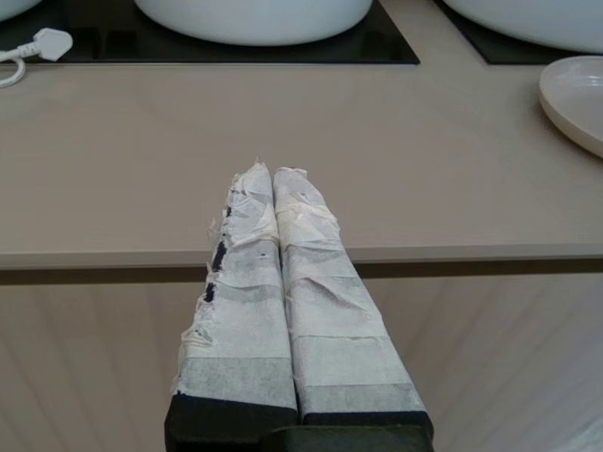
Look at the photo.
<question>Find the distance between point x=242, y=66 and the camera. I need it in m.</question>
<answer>0.538</answer>
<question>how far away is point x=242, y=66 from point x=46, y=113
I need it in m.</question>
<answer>0.213</answer>
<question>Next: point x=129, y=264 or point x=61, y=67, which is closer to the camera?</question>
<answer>point x=129, y=264</answer>
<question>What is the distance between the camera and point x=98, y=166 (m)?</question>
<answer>0.402</answer>
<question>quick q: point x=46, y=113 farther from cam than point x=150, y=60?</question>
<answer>No</answer>
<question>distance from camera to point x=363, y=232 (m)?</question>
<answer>0.392</answer>
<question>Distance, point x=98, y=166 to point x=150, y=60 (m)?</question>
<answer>0.180</answer>
